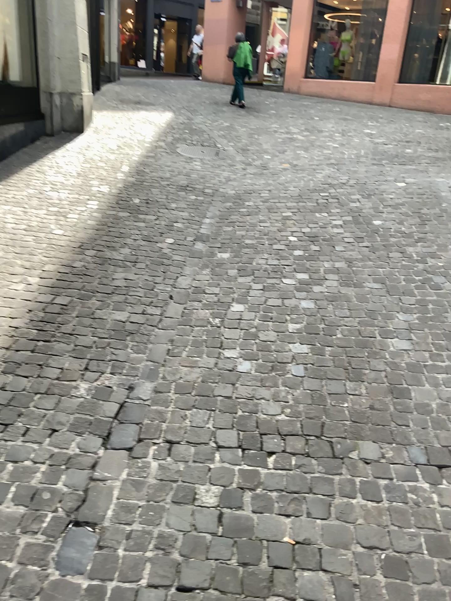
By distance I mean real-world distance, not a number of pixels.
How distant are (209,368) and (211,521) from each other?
3.03 feet

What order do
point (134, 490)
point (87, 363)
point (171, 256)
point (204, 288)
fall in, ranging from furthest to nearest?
point (171, 256) > point (204, 288) > point (87, 363) > point (134, 490)

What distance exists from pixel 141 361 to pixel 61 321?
0.62 m

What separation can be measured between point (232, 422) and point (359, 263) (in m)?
1.98

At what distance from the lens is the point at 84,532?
5.56 ft

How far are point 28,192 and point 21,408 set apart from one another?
3251mm

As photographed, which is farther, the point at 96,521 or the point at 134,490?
the point at 134,490

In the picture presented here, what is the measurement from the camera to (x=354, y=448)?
208 cm

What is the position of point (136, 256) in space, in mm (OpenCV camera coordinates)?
(-674, -290, 3809)

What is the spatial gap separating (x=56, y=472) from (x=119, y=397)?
500 millimetres

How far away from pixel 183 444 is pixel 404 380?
1.15 metres

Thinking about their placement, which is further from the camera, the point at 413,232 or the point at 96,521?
the point at 413,232

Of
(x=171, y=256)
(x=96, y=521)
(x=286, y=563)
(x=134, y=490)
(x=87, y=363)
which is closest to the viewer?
(x=286, y=563)

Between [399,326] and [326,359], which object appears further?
[399,326]

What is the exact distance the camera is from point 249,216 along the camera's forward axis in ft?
15.4

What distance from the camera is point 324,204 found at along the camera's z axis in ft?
16.4

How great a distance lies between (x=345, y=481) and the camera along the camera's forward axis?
192cm

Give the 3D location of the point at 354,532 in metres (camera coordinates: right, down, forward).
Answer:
(0.45, 0.82, 1.72)

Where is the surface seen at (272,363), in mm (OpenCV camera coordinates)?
(251, 367, 2615)

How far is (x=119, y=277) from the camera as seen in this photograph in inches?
137

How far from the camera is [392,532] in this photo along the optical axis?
5.64 feet

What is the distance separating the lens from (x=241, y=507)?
5.92 feet

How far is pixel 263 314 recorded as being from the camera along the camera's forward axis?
3072 millimetres
